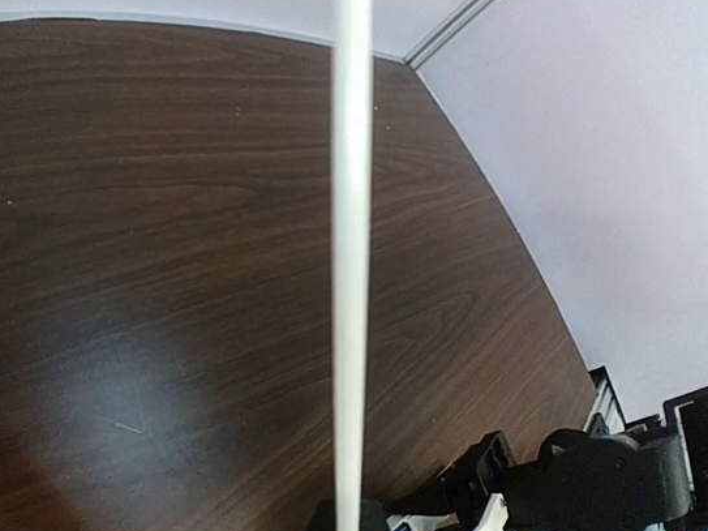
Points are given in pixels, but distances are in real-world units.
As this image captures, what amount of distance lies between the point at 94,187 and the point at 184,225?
0.077 meters

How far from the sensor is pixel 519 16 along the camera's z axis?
26.91 inches

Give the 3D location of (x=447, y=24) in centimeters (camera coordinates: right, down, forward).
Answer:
(18.2, -46.6, 75.1)

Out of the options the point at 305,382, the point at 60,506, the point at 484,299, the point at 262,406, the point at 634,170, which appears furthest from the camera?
the point at 634,170

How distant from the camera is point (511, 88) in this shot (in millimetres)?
729

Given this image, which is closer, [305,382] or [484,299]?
[305,382]

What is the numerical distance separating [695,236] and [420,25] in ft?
1.993

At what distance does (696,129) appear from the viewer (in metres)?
0.537

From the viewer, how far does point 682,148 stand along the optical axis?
1.838 ft

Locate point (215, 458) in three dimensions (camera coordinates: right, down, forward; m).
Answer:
(-0.089, 0.124, 0.255)

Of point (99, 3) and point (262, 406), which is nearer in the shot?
point (262, 406)

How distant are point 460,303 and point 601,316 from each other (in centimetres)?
37.6

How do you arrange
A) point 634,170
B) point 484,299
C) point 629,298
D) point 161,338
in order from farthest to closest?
point 629,298
point 634,170
point 484,299
point 161,338

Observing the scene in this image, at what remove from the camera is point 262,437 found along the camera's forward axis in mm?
283

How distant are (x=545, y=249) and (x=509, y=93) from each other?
0.294 metres

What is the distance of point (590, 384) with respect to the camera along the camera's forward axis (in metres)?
0.671

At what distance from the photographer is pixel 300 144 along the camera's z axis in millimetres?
456

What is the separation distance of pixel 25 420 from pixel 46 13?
391mm

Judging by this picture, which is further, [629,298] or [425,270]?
[629,298]

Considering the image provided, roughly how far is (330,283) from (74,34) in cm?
35.4

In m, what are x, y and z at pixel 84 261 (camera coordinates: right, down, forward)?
(-0.181, -0.005, 0.257)

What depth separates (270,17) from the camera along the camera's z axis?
0.546 meters

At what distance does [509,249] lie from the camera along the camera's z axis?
673 mm
